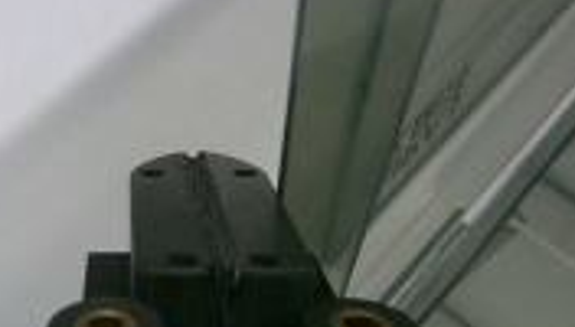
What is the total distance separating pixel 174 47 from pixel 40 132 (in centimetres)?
4.7

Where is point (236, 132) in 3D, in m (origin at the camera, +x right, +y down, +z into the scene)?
(-0.014, -0.008, 0.197)

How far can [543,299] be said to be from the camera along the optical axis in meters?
0.153

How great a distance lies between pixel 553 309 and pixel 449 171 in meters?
0.055

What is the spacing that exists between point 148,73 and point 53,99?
0.092 ft

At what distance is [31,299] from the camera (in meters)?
0.162

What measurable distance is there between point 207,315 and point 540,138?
0.094 metres

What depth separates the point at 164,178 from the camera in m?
0.114

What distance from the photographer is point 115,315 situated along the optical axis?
7.7 cm

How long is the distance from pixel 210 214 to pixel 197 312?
20 mm

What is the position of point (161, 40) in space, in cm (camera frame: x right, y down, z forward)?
(-3.7, -3.6, 21.0)

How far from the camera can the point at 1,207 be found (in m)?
0.173

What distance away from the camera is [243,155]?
194mm

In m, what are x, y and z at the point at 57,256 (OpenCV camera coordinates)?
(-0.057, 0.023, 0.169)

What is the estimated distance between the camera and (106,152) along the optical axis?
18.7 centimetres

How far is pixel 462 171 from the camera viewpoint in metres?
0.200

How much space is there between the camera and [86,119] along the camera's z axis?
192 mm
